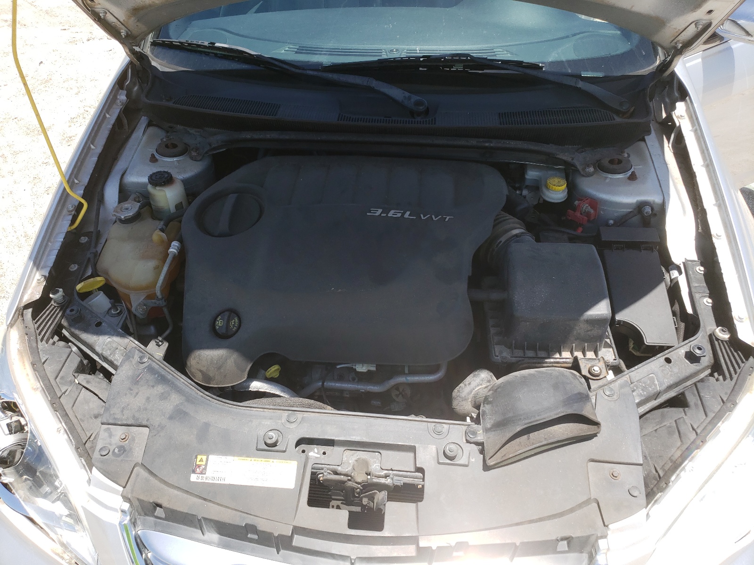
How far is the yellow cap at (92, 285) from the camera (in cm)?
116.5
